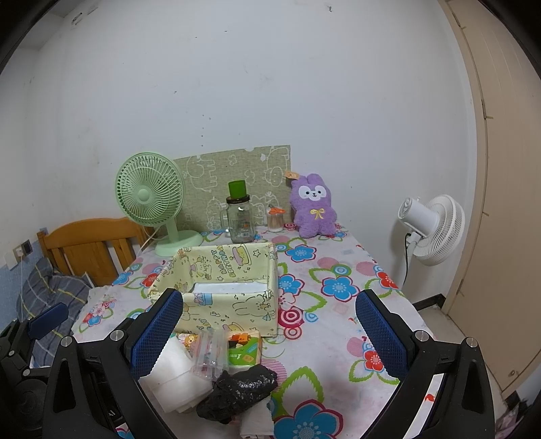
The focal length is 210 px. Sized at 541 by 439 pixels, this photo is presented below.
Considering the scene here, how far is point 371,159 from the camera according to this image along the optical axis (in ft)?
2.287

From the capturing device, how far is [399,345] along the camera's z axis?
0.061 metres

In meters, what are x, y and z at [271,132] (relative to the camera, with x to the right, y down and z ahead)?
(0.007, -0.337, 0.653)

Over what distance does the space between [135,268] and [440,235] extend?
101.7 cm

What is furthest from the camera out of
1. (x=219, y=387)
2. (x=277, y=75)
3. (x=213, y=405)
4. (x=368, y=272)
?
(x=277, y=75)

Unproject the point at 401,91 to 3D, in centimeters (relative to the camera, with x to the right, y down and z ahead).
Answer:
(54.7, -57.8, 58.2)

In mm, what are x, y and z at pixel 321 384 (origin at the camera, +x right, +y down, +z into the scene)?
(69, 201, 214)

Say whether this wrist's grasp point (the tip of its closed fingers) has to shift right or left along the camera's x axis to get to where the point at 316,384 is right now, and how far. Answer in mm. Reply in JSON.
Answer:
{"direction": "right", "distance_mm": 62}

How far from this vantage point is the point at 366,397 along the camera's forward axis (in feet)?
0.583

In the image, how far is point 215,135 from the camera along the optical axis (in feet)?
2.122

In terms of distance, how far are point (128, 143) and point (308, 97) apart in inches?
27.14

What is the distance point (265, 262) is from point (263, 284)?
0.049 metres

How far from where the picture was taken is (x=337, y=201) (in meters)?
0.754

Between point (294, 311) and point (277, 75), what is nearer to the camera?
point (294, 311)

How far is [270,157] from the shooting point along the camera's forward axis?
68.7 cm

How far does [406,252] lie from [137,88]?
3.988ft

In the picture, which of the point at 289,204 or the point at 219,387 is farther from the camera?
the point at 289,204

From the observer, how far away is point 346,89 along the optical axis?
0.593 m

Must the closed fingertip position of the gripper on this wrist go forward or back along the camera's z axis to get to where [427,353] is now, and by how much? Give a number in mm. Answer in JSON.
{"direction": "back", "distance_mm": 79}

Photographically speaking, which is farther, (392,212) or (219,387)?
(392,212)

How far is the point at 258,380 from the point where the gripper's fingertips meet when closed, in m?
0.147

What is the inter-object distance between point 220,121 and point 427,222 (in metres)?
0.815

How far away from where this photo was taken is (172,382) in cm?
17.7

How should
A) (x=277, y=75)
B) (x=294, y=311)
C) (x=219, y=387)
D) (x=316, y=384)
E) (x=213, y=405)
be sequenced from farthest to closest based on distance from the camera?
(x=277, y=75) > (x=294, y=311) > (x=316, y=384) > (x=219, y=387) > (x=213, y=405)

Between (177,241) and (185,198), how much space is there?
174mm

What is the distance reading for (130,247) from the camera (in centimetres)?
76.0

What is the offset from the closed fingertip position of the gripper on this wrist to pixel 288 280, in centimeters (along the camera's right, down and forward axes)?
(4.3, 7.0, 31.6)
